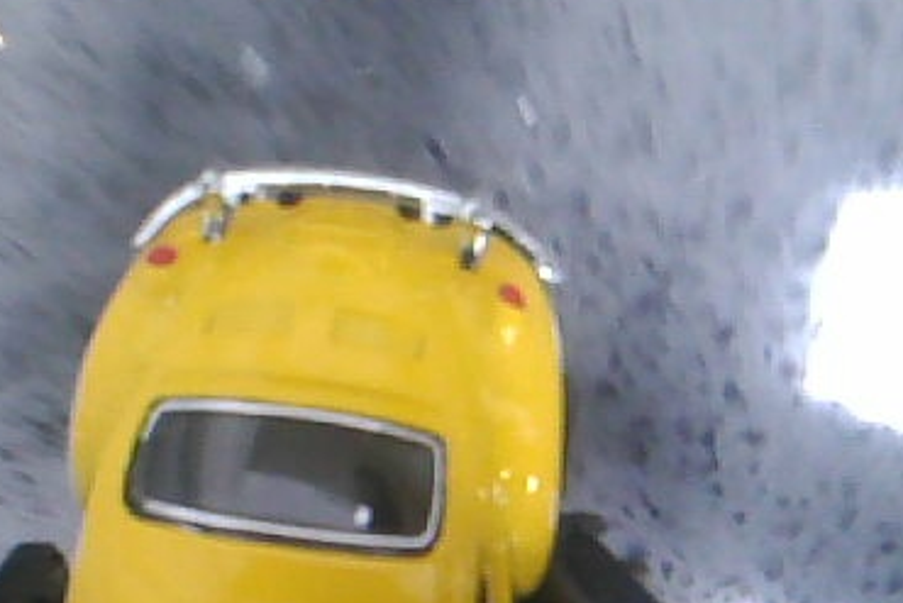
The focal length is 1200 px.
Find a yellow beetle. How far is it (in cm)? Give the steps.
Position in the image: (320, 411)
Endpoints: (75, 566), (515, 596)
Size in pixels = √((515 − 75)² + (596 − 566)²) = 441 px
Actual size ≈ 3.6 cm
Depth = focal length × actual size ÷ size in pixels = 1200 × 3.6 ÷ 441 = 9.8 cm
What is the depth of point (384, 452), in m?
0.097
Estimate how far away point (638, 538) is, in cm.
14.3
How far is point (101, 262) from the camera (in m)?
0.153
